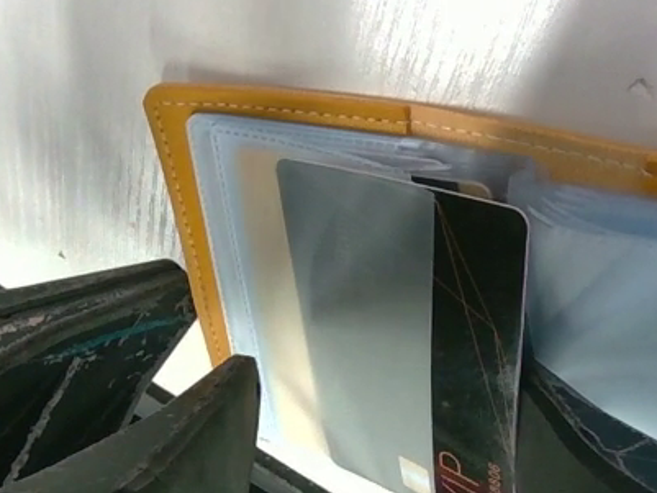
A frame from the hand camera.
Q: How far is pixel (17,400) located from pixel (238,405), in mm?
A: 53 millimeters
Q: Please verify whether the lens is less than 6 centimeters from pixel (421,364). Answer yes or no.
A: no
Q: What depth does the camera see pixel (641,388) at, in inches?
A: 4.7 inches
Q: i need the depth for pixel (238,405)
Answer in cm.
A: 12.6 centimeters
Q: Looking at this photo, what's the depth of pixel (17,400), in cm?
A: 14.9 centimeters
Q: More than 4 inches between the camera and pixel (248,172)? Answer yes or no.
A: yes
